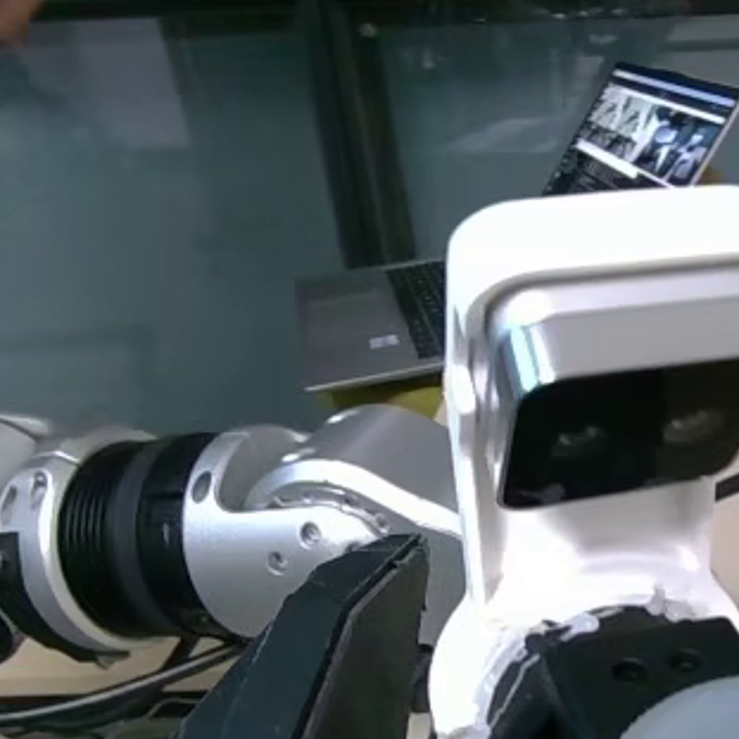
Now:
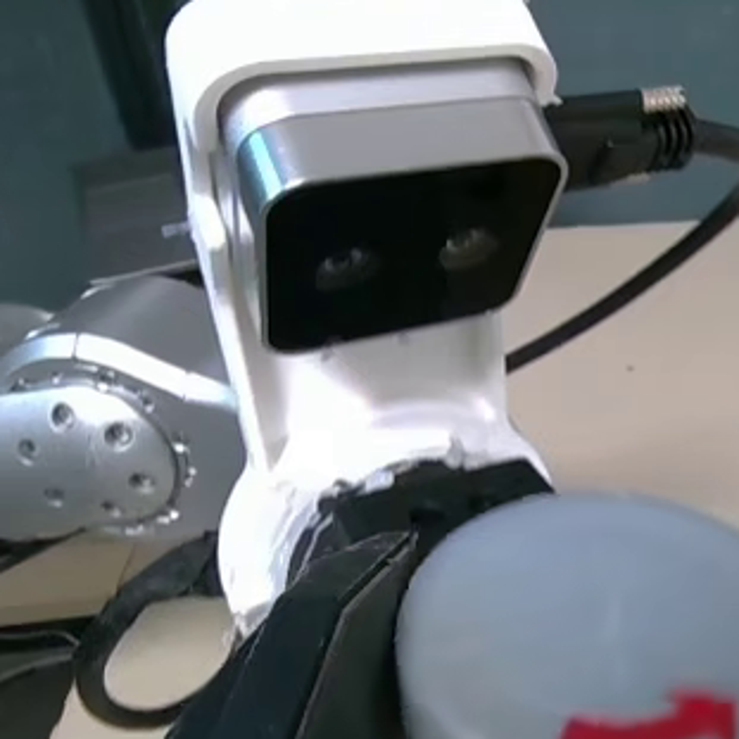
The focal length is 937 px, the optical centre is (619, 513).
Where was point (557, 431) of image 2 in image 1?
[735, 556]
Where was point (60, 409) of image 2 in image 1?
[308, 527]
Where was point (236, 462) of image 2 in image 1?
[456, 591]
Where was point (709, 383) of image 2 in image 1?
out of view
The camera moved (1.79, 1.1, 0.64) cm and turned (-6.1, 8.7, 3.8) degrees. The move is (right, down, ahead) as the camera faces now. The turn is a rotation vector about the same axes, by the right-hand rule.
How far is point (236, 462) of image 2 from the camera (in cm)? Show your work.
In image 1: (456, 591)
Lens distortion: small
Corrected for the turn = (456, 591) rotated by (6.1, -8.7, -3.8) degrees = (308, 508)
Disparity in x = 308 − 236 = 72 px
Pixels from centre = 308 − 619 = -311 px
Depth = (focal length × move right − pixels from centre × move ahead) ÷ disparity = (937 × 1.79 − (-311) × 0.64) ÷ 72 = (1677.23 − (-199.04)) ÷ 72 = 1876.27 ÷ 72 = 26.1 cm
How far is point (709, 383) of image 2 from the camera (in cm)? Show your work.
In image 1: out of view, so can't triangulate
Estimated depth ≈ 50.8 cm
